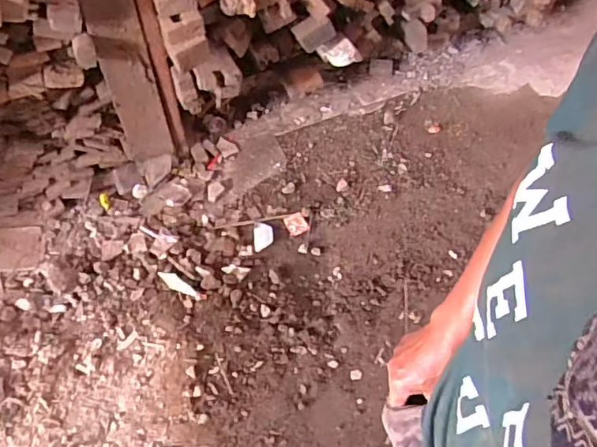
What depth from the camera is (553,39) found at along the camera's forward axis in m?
2.231

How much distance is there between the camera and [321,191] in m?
1.882

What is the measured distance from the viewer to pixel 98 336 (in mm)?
1584

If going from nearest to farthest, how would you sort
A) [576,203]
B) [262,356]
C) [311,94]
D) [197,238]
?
[576,203]
[262,356]
[197,238]
[311,94]

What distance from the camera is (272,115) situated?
208.7cm

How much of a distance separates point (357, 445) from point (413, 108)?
4.171ft

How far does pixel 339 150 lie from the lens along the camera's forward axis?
1999mm

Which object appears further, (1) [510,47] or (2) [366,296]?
(1) [510,47]

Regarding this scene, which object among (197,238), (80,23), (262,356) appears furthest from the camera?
(197,238)

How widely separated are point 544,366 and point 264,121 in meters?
1.859

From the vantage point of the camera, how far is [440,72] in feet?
7.090

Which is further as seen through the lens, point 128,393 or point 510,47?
point 510,47

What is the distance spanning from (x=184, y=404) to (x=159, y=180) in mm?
782

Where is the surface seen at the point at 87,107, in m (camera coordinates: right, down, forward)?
(-0.677, -0.372, 1.676)

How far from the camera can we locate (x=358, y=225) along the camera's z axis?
1808 mm

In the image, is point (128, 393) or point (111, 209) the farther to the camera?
point (111, 209)

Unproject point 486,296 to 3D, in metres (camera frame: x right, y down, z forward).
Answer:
(0.130, 0.051, 0.365)

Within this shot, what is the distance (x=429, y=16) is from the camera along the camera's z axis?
1.929 m

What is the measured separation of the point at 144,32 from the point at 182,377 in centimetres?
98.7

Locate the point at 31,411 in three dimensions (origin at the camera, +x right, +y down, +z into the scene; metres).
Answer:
(-0.734, 0.515, 1.459)

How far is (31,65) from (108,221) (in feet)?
1.811

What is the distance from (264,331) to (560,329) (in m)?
1.366

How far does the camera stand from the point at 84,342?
61.83 inches
